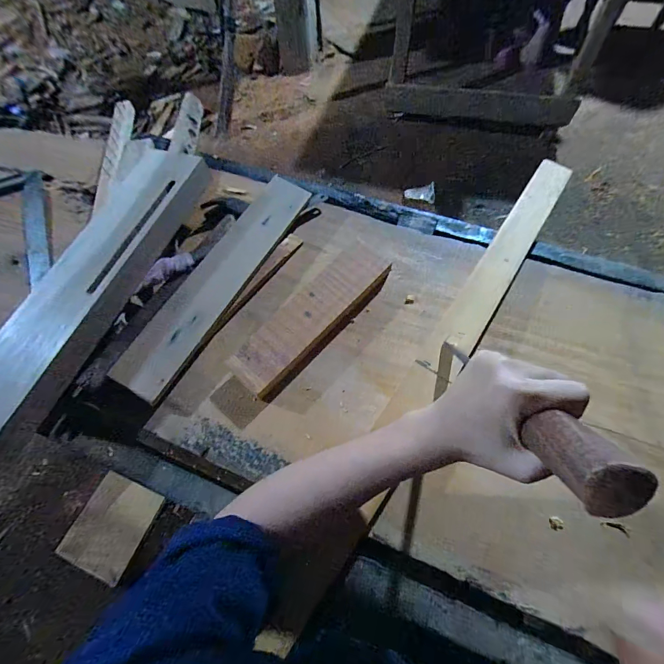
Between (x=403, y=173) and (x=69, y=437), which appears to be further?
(x=403, y=173)

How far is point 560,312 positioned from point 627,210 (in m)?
1.411

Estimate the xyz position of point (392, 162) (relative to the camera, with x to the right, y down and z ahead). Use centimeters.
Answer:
(32.4, -91.0, 181.1)

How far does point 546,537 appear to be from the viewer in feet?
1.104

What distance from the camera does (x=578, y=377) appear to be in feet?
1.336

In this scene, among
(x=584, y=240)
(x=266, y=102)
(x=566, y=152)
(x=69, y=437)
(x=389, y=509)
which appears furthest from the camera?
(x=266, y=102)

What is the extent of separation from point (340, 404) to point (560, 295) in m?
0.335

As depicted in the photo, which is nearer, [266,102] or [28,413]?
[28,413]

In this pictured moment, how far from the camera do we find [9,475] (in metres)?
0.358

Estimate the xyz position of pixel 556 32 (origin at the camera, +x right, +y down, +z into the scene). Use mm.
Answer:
(1235, -1642, 1854)

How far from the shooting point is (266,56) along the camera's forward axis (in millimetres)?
1931

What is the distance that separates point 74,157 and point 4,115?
2.029m

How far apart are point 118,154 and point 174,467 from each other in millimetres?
534

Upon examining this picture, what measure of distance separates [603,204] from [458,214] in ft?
2.009

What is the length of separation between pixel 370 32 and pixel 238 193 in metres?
2.183

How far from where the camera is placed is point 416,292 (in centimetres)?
46.8

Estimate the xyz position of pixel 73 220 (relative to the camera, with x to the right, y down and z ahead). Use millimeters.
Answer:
(-423, -182, 552)

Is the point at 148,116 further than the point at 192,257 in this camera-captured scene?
Yes

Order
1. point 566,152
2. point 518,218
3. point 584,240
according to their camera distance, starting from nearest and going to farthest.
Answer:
point 518,218 < point 584,240 < point 566,152

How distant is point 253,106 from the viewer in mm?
1823

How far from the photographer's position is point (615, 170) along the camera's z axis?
1739 mm

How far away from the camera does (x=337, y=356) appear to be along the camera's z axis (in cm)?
43.1

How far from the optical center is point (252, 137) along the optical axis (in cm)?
173.4
